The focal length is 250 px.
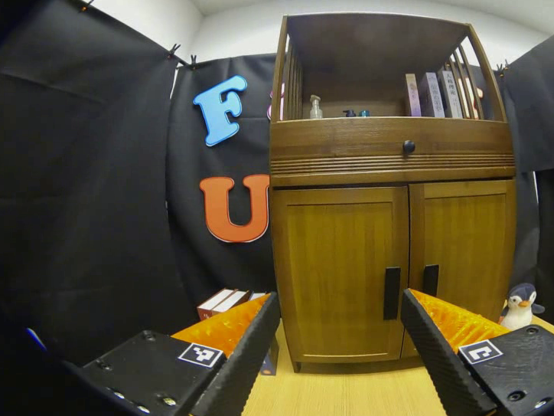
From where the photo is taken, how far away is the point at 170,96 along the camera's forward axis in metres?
0.917

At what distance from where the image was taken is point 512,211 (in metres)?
0.334

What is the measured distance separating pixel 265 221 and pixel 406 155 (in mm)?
616

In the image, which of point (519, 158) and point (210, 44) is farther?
point (210, 44)

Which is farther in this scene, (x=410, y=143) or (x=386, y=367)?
(x=386, y=367)

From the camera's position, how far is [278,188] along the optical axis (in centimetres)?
46.6

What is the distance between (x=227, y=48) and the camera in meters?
1.199

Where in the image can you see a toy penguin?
[520,306]

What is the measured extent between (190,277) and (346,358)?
0.722m

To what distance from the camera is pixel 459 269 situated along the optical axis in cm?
39.4

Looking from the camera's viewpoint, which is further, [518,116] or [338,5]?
[338,5]

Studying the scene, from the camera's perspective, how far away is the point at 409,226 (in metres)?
0.413

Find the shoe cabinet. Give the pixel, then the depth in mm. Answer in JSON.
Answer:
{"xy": [392, 215], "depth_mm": 415}

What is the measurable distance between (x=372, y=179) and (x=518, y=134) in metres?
1.107

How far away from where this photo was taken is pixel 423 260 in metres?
0.411

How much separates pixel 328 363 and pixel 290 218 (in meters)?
0.458

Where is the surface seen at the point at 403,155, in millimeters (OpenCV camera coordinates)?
(233, -111, 401)

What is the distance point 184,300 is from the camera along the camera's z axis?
90.7 cm

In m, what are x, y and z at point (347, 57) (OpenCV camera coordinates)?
(0.196, -0.559, 0.635)
